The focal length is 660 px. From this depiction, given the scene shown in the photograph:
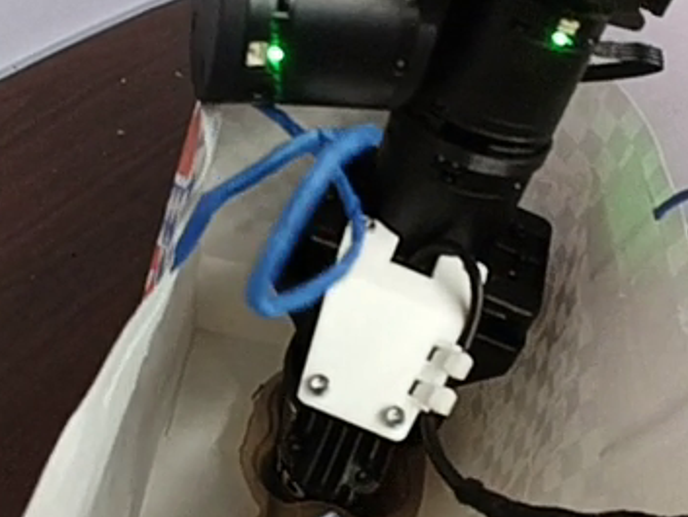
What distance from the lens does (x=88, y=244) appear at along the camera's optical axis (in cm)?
48.3

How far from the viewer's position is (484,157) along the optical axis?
206mm

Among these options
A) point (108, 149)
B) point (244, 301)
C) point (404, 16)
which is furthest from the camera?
point (108, 149)

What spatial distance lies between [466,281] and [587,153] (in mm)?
113

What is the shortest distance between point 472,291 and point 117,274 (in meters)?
0.327

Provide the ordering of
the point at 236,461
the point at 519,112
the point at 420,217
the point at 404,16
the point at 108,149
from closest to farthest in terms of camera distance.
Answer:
the point at 404,16 → the point at 519,112 → the point at 420,217 → the point at 236,461 → the point at 108,149

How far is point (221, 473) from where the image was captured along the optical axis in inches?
15.20

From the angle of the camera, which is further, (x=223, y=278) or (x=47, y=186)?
(x=47, y=186)

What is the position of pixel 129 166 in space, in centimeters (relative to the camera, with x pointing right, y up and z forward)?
(-18.7, 8.1, 54.9)

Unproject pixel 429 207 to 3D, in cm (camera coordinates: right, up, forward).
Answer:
(2.9, 1.7, 22.3)

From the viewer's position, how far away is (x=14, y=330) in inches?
16.52

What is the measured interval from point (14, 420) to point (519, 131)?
1.147 ft

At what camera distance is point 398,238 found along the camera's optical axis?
0.234 metres

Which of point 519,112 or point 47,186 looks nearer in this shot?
point 519,112

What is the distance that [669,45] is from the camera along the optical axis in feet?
2.030

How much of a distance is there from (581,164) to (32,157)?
457 millimetres

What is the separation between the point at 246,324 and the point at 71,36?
1.475ft

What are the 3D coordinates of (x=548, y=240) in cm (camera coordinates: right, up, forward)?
(8.5, 0.8, 26.5)

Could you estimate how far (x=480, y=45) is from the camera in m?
0.182

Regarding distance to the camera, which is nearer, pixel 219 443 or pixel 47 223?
pixel 219 443

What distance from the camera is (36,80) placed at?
0.608 metres

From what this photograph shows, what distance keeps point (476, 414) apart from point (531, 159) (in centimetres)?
18.8

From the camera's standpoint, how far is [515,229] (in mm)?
261
